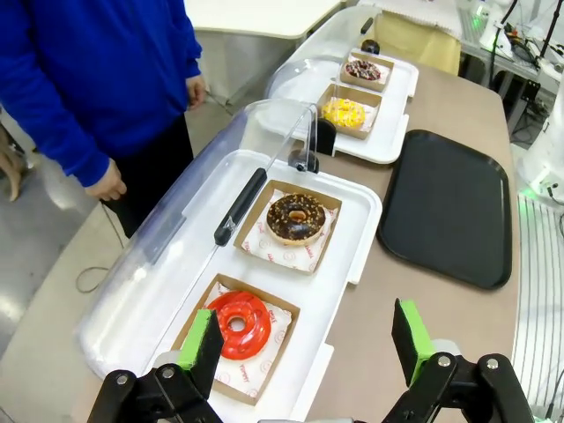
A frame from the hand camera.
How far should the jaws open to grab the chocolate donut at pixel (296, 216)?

9.0 cm

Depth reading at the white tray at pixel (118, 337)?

40.9 cm

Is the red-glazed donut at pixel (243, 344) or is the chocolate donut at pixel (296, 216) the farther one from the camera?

the chocolate donut

